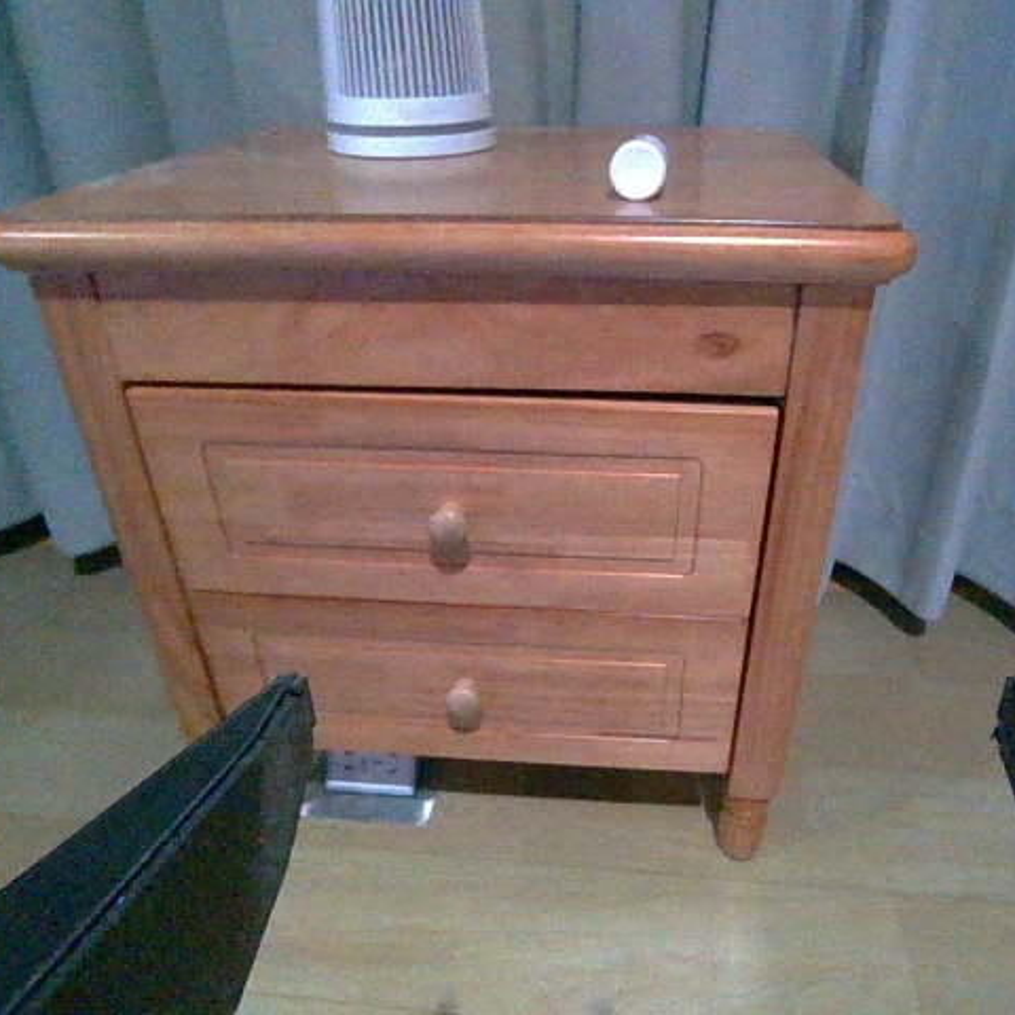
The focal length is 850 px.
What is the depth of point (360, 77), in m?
0.601
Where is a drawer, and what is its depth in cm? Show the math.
Location: (451, 506)
Opposite edges: (155, 488), (762, 512)
Size in the image = √((762 - 155)² + (512 - 488)²) = 607 px
Physical size ≈ 38.0 cm
Distance = focal length · physical size / size in the image = 850 · 38.0 / 607 = 53.2 cm
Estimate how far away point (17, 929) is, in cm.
6.2
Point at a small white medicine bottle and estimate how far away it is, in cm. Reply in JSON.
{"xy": [639, 168], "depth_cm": 46.2}
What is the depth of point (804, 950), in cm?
63.4
